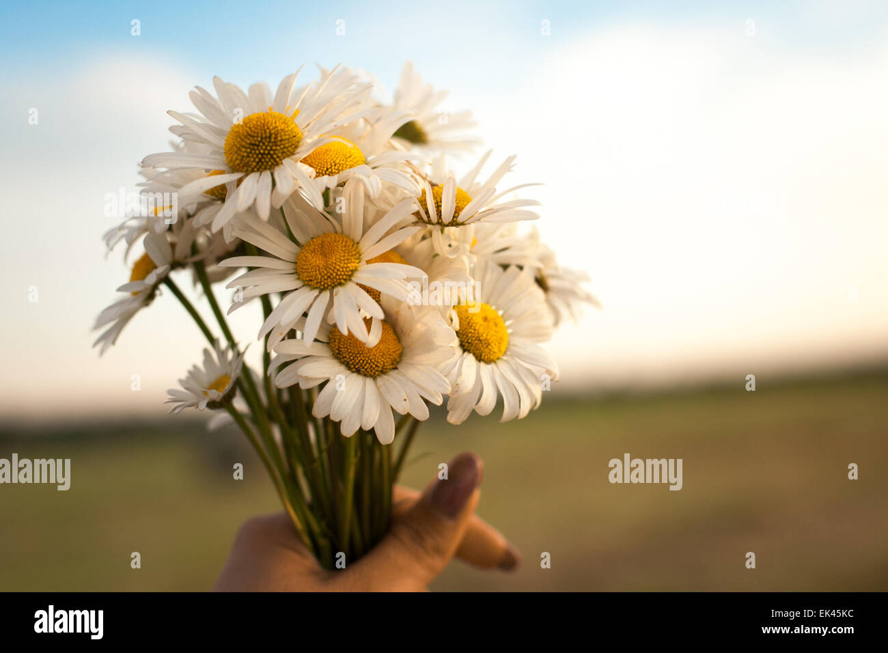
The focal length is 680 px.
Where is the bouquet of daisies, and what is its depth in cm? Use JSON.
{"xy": [341, 284], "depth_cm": 21.1}
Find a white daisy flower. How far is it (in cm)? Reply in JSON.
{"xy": [259, 139], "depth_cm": 20.5}
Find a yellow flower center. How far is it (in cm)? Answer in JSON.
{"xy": [261, 142], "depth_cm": 20.5}
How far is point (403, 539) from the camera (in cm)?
29.4
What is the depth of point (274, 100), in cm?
21.8
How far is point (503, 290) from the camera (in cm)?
25.8
